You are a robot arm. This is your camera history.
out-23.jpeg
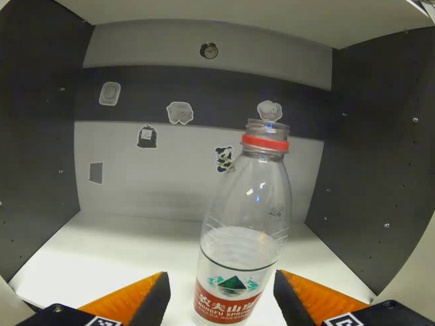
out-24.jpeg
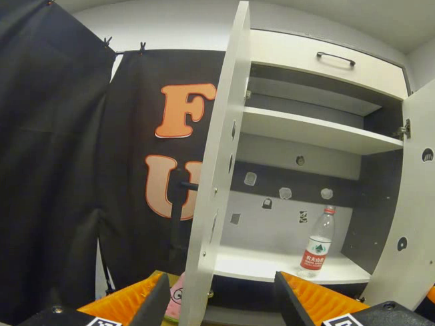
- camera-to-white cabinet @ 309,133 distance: 59.2 cm
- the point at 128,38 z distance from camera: 111.2 cm
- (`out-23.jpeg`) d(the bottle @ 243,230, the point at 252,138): 6.2 cm
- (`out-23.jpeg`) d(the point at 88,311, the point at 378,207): 33.5 cm
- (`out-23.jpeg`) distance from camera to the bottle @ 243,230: 12.1 cm
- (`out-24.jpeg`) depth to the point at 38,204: 57.5 cm
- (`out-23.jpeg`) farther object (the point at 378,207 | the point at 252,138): the point at 378,207
